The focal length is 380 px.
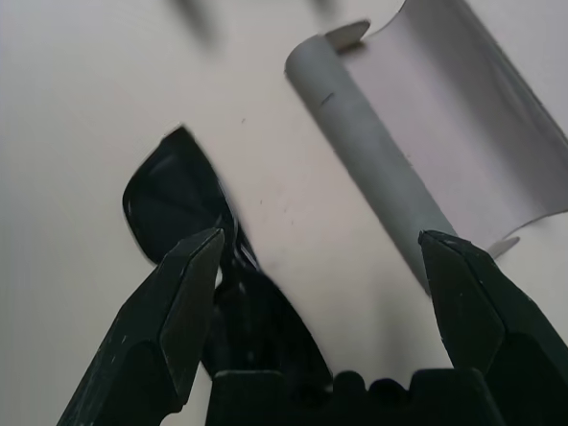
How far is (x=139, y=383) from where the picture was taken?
0.241 feet

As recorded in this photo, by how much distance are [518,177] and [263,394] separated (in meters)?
0.223

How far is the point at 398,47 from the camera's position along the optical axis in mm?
235

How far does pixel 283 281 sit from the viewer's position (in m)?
0.194

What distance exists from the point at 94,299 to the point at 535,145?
23.8cm

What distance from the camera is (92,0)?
0.212 m

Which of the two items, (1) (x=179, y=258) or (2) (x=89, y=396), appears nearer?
(2) (x=89, y=396)

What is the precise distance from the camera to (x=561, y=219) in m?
0.231

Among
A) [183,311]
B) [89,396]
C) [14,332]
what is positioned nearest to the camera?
[89,396]

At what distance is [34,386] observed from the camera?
0.164 m

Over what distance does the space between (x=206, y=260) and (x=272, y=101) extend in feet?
0.438

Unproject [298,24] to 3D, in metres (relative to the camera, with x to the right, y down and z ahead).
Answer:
(0.009, -0.116, 0.232)

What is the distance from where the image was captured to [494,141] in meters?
0.226

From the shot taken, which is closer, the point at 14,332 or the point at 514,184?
the point at 14,332

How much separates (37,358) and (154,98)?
0.456 ft

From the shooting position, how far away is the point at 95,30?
0.684ft

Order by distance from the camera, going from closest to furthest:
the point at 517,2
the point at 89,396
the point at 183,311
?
the point at 89,396 → the point at 183,311 → the point at 517,2

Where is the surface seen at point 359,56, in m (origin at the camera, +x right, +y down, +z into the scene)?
(0.046, -0.096, 0.232)

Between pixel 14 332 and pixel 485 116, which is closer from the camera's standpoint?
pixel 14 332

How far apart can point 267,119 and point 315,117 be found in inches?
1.09

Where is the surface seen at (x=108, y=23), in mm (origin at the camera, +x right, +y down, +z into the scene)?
(-99, -107, 211)

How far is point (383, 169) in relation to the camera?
0.645ft

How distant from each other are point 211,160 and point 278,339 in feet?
0.323
